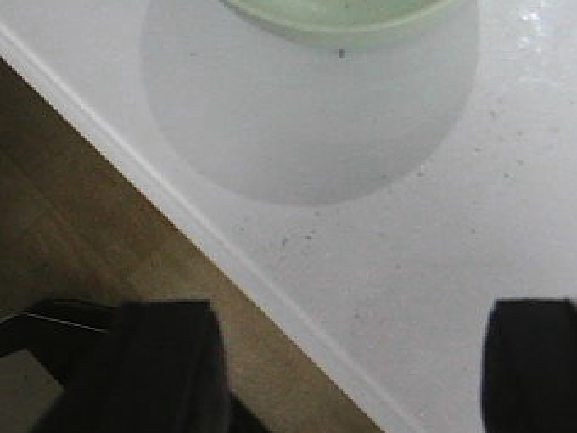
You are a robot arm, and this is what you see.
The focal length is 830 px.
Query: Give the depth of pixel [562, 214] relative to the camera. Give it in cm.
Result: The camera sees pixel [562, 214] at a depth of 30.8 centimeters.
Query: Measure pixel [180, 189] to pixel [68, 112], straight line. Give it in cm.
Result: The direct distance between pixel [180, 189] and pixel [68, 112] works out to 5.8 centimeters.
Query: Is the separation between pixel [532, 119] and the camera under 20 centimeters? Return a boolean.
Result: false
